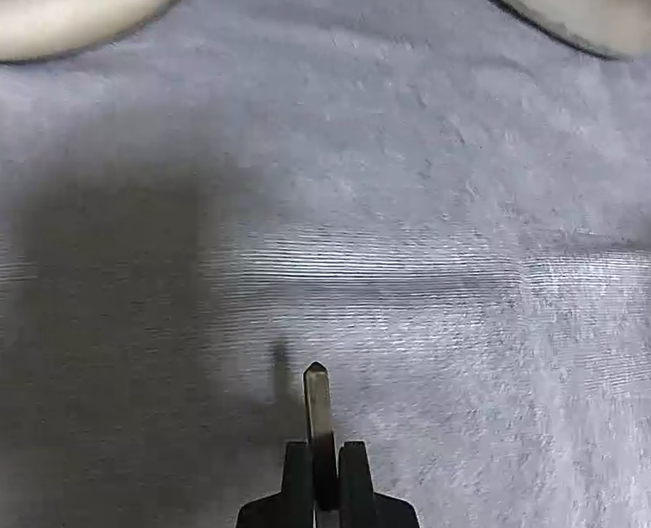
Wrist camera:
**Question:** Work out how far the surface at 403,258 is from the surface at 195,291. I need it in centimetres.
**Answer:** approximately 7.2 centimetres

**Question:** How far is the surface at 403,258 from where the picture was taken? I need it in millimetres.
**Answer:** approximately 179 millimetres

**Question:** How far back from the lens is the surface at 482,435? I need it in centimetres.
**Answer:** approximately 15.9 centimetres

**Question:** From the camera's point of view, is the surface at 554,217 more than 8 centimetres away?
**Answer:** yep

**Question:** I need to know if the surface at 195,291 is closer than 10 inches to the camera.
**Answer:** yep

